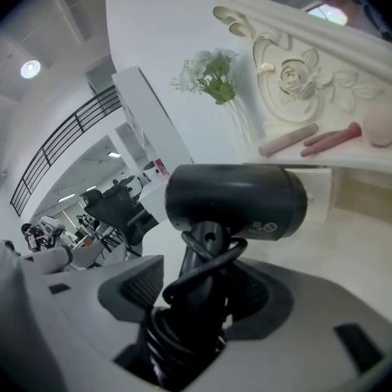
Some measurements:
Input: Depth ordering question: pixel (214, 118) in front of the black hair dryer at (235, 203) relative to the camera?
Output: no
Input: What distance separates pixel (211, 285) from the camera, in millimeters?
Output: 74 mm
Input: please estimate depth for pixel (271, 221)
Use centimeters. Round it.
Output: 9 cm
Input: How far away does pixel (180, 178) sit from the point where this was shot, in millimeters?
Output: 107 mm
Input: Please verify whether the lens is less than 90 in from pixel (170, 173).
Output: yes
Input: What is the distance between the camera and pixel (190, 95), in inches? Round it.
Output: 18 in
